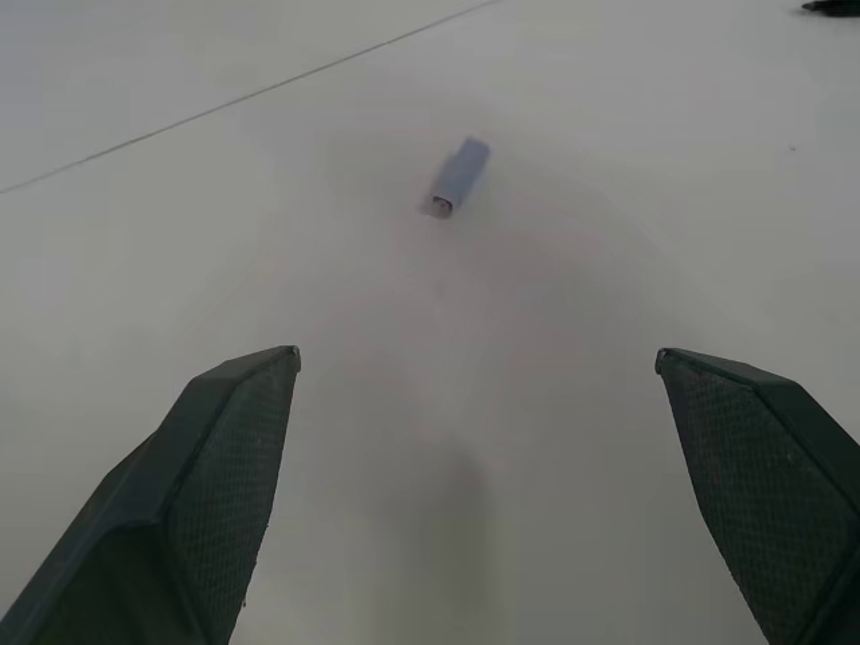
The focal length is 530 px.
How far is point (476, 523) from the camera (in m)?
0.135
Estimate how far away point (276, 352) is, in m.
0.093
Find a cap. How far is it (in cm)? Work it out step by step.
Location: (460, 178)
Edges: (443, 166), (474, 186)
Span in the image = sqrt((474 - 443)^2 + (186 - 166)^2) = 37 px
Real span: about 1.4 cm
Distance = focal length * real span / span in the image = 530 * 1.4 / 37 = 20.1 cm
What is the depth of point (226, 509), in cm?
6.8
